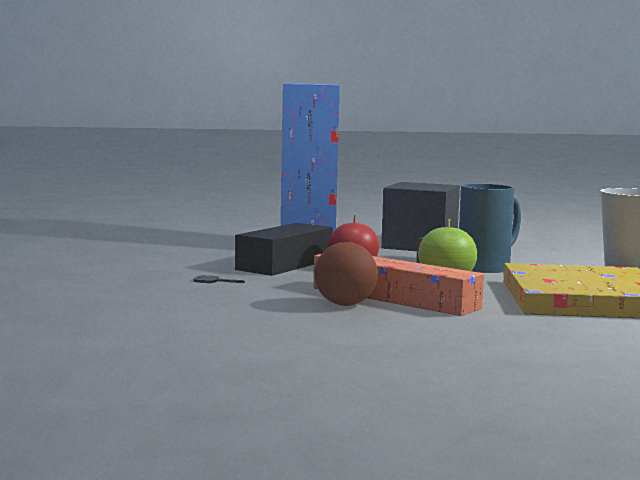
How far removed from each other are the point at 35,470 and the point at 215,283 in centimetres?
54.5

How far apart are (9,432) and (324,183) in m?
0.721

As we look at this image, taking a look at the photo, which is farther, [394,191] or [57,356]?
[394,191]

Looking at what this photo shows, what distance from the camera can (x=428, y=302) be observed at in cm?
100.3

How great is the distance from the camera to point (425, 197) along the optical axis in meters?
1.336

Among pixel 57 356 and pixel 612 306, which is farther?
pixel 612 306

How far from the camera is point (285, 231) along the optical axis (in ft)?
3.987

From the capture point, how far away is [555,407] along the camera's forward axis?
710 millimetres

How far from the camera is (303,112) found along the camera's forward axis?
1.279 meters

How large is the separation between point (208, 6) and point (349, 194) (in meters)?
2.604

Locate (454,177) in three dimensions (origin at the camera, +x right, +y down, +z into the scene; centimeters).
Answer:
(33.9, -15.7, 243.2)

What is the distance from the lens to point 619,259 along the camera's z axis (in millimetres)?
1168

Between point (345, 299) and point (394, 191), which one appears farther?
point (394, 191)

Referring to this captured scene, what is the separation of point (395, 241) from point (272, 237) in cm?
25.4

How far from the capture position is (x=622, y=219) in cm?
115.4

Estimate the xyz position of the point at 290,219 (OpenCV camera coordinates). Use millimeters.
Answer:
(-40, -28, 1302)

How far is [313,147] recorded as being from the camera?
1.286m
